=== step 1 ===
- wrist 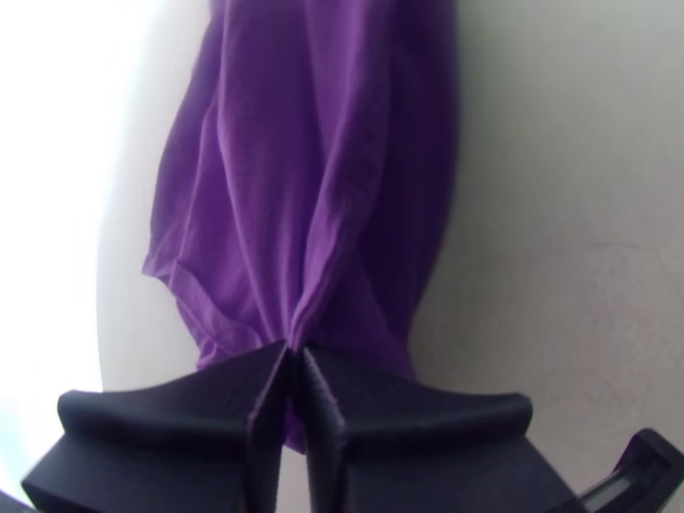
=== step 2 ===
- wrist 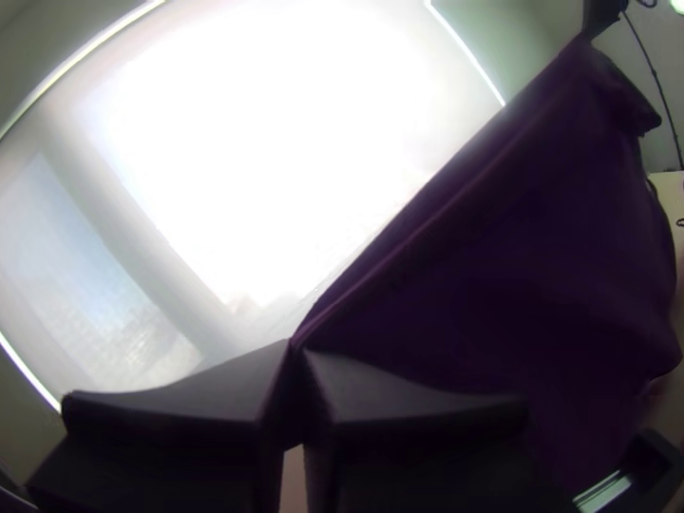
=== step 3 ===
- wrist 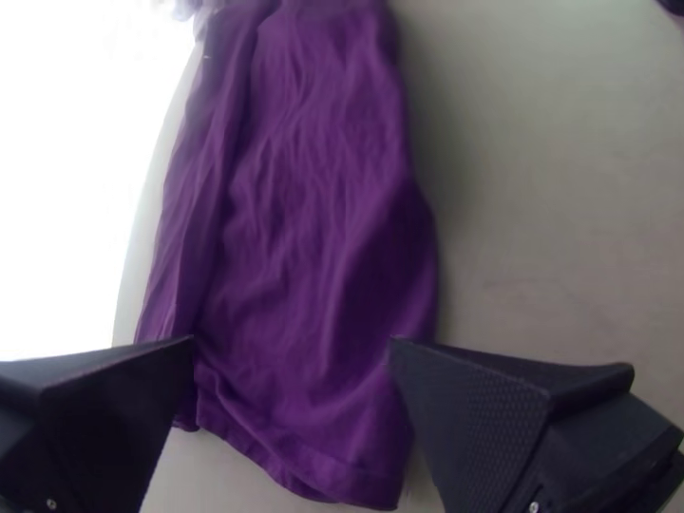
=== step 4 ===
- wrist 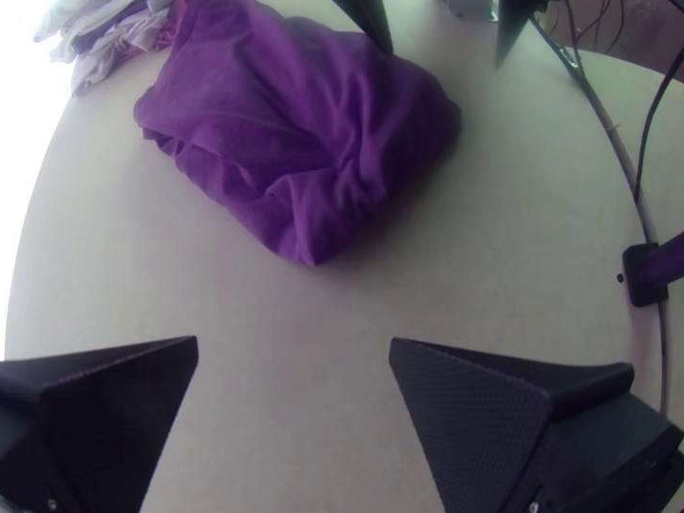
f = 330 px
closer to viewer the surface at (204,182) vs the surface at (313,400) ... surface at (313,400)
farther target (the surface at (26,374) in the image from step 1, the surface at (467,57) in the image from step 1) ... surface at (26,374) in the image from step 1
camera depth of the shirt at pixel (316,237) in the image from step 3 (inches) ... 7.9
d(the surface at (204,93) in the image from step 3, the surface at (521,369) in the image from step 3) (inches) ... 16.7
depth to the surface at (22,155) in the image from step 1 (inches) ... 12.8
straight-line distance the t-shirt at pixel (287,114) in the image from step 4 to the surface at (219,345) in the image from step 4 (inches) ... 6.8
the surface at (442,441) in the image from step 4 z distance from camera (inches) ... 2.9
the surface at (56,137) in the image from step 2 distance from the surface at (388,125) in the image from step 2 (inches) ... 38.9
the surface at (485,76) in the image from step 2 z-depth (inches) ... 41.8
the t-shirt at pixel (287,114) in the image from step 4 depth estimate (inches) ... 8.4
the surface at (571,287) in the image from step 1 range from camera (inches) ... 4.5
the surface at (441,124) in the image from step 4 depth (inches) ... 8.4
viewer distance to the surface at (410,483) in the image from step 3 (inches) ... 5.0
